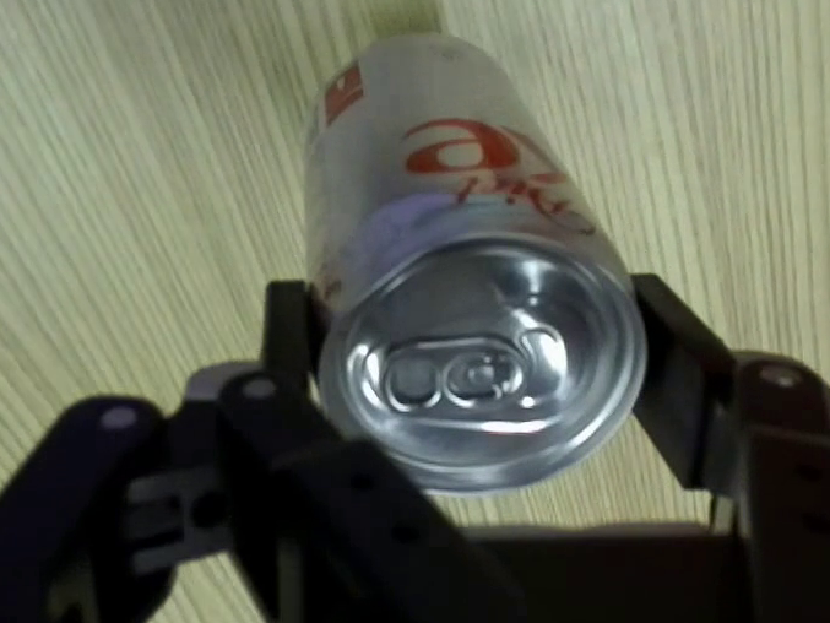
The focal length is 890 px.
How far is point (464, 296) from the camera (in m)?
0.143
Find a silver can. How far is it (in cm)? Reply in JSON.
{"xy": [484, 342], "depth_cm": 14.5}
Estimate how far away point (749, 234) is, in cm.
29.8
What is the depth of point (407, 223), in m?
0.149
